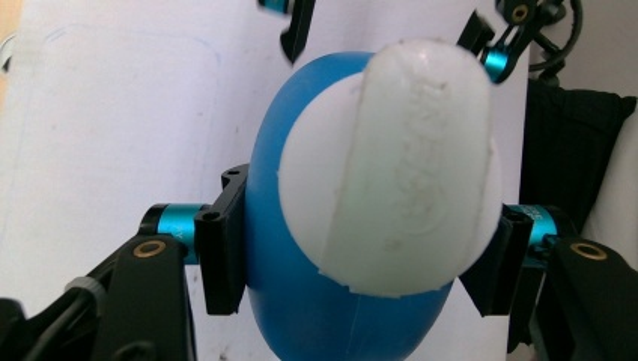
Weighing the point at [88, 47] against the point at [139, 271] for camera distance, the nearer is the point at [139, 271].
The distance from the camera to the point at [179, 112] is 313 millimetres.
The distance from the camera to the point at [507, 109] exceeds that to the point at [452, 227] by 252 millimetres.
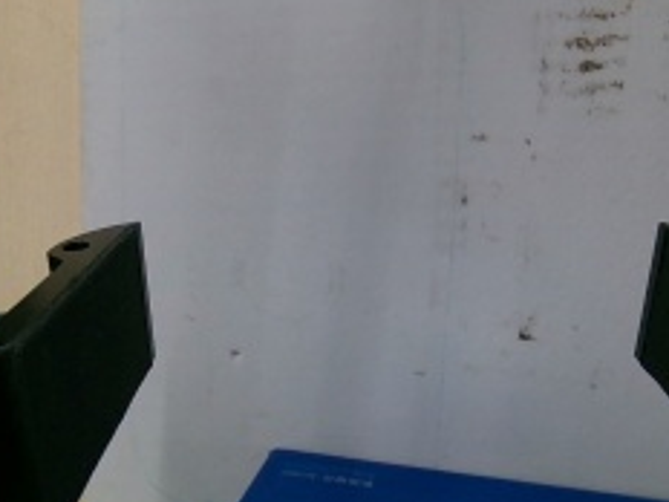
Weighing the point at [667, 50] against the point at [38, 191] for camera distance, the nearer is the point at [667, 50].
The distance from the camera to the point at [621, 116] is 295 millimetres.
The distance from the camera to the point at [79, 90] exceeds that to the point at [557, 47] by 47 millimetres.
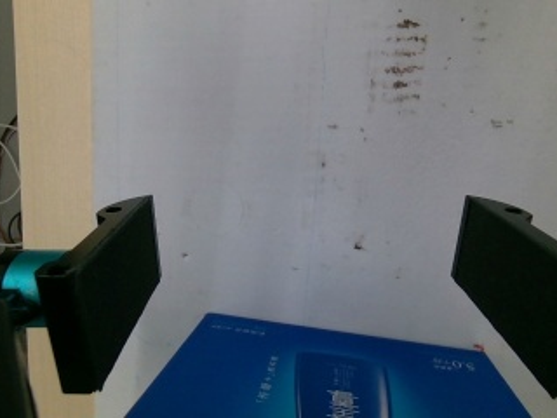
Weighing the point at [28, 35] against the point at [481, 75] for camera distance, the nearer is the point at [481, 75].
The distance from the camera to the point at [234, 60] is 311 millimetres.
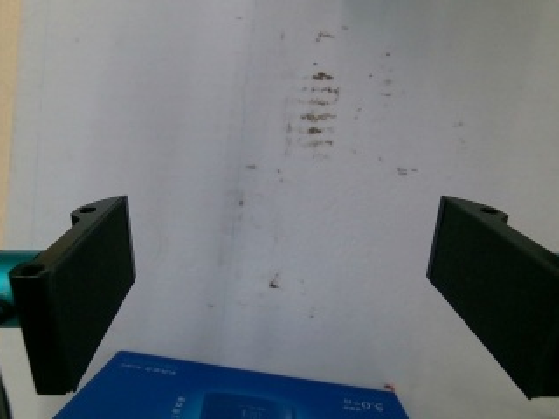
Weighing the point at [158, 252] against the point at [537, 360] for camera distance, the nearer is the point at [537, 360].
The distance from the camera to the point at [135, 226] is 321 millimetres.
